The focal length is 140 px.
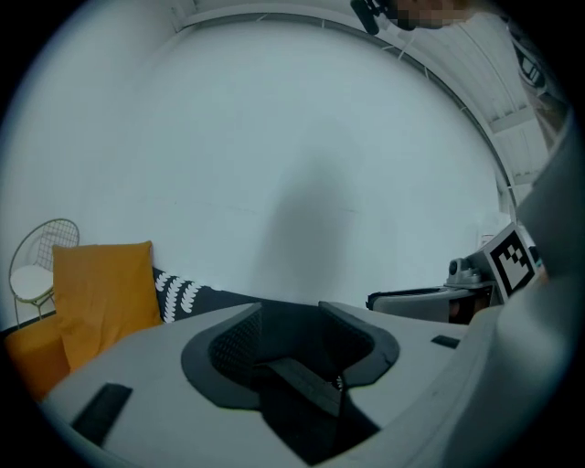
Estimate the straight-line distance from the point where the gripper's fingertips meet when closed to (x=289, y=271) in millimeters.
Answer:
368

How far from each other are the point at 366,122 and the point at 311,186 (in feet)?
1.485

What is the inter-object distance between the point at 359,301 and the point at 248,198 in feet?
1.897

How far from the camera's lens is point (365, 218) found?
1.628 feet

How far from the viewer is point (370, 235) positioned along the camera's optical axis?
0.499 meters

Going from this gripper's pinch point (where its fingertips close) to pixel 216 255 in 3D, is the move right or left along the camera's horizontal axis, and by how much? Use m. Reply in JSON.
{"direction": "left", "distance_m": 0.272}

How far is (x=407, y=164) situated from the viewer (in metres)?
0.519

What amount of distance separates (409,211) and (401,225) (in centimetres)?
8.9

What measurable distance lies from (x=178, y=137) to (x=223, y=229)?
1.494 ft

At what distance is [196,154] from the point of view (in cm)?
42.0

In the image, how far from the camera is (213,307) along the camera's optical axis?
1.281ft

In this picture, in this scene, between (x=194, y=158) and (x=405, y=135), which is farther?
(x=405, y=135)

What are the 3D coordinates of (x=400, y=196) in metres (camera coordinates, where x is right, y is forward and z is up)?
(0.483, 0.513, 0.163)

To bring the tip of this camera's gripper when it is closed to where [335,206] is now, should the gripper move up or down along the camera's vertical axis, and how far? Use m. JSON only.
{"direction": "up", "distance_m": 0.153}

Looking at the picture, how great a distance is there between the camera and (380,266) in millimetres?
505

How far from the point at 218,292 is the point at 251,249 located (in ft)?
0.636

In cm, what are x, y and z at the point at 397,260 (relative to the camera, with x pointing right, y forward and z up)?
(45.8, 51.5, -11.7)

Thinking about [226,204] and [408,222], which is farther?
[408,222]

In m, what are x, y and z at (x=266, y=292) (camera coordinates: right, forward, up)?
(-0.092, 0.458, -0.206)

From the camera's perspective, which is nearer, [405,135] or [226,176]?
[226,176]

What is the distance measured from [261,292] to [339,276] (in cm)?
28.8

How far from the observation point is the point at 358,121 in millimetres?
495

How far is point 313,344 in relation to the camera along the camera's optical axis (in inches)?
15.64

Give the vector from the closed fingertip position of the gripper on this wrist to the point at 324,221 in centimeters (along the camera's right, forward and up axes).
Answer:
(10.7, 37.0, 9.5)

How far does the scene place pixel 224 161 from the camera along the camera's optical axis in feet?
1.430
